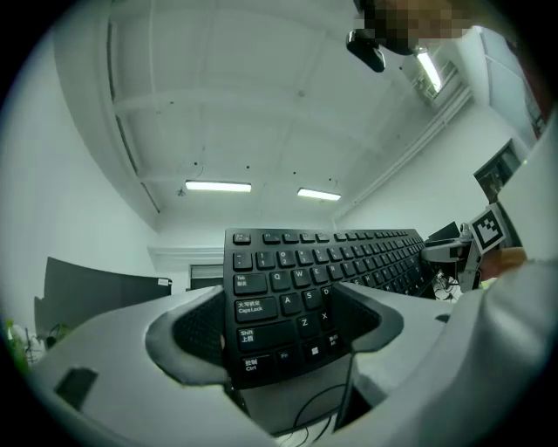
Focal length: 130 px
front-most of point (316, 216), point (366, 175):
point (366, 175)
Euclidean point (367, 180)–point (177, 198):
534cm
point (316, 216)–point (250, 123) distance:
335cm
point (180, 247) distance from point (213, 241):
81cm
closer: point (250, 123) or point (180, 247):
point (250, 123)
lens-to-point (213, 241) distance:
311cm
